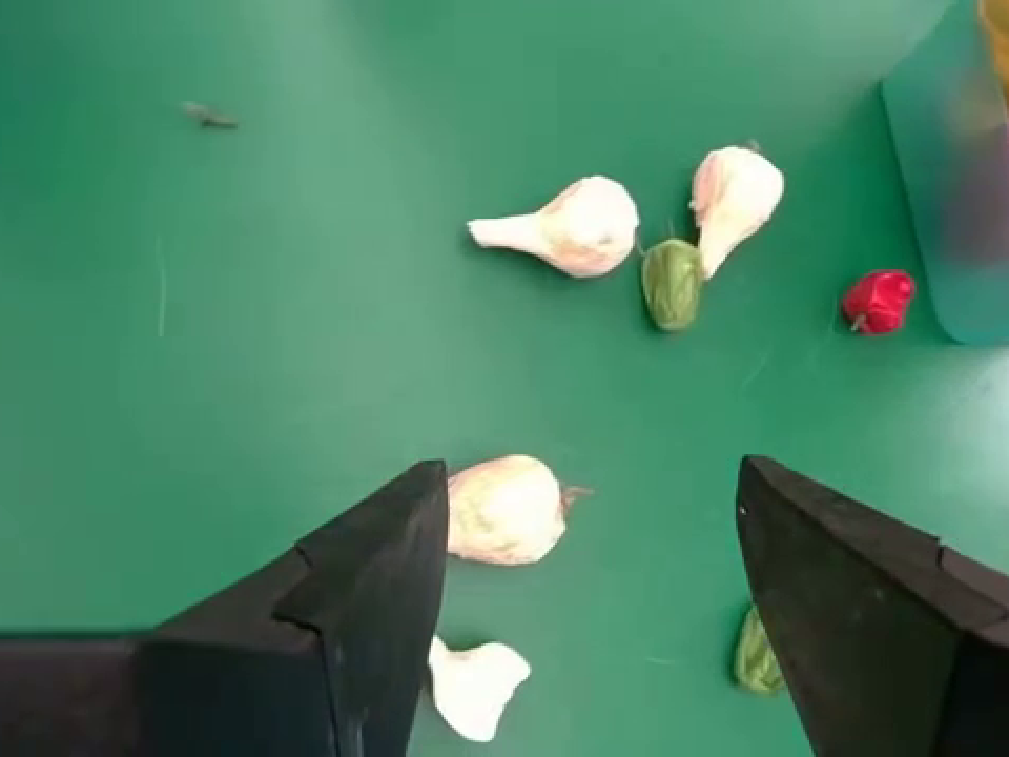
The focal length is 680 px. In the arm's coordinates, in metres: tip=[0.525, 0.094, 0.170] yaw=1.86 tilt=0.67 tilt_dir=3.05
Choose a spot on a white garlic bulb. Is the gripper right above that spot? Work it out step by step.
White garlic bulb: pixel (505, 507)
Where the gripper would land: (428, 529)
Offset right in the picture ~ 0.022 m
Offset up in the picture ~ 0.007 m
Picture right, in the arm's axes = (cos(yaw), sin(yaw)) = (cos(1.86), sin(1.86)) = (-0.285, 0.958)
Picture up, in the arm's axes = (-sin(yaw), cos(yaw)) = (-0.958, -0.285)
Move = offset right * picture right + offset up * picture up = 0.022 * (-0.285, 0.958) + 0.007 * (-0.958, -0.285) = (-0.013, 0.019) m
Target = tip + move = (0.525, 0.094) + (-0.013, 0.019) = (0.512, 0.113) m
Distance to move = sqrt((-0.013)**2 + 0.019**2) = 0.023 m
Lined up (within 0.02 m)? 0.023 >= 0.02, so no
